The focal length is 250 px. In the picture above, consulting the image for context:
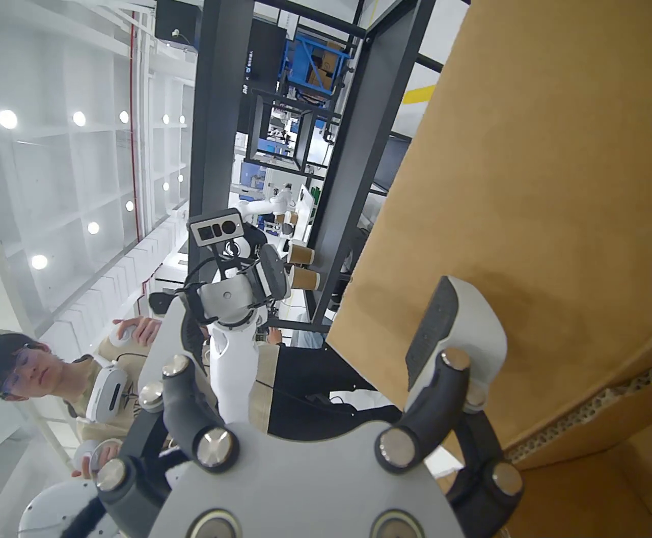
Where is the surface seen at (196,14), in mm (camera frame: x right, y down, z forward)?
(-1283, -2788, 2363)

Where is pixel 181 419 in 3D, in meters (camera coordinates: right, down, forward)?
(-0.036, 0.039, 0.064)

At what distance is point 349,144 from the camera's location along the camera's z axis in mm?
633

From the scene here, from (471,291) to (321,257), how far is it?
638 millimetres

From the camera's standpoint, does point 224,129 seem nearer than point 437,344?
No

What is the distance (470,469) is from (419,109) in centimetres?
192.6

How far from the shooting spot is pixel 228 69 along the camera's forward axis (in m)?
0.473

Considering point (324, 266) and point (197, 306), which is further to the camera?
point (324, 266)

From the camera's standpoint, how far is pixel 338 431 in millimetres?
768

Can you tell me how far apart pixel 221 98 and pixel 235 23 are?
5.90 inches

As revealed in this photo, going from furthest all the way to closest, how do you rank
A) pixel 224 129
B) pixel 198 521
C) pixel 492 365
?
pixel 224 129, pixel 492 365, pixel 198 521

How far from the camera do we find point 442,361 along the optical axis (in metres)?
0.069

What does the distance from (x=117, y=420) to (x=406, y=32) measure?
1101mm

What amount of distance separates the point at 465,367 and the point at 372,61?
742 mm

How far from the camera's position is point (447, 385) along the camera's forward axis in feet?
0.209

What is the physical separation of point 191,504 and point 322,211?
2.575 feet

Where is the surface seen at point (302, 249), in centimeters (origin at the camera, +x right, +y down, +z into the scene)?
(-4.9, -6.9, 80.9)

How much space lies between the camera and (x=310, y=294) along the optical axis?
0.752 metres

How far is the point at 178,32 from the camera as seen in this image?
2.445m

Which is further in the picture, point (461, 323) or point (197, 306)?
point (197, 306)

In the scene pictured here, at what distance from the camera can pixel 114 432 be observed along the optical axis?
24.40 inches

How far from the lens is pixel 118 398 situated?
0.645 meters

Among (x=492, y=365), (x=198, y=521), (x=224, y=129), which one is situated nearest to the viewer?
(x=198, y=521)
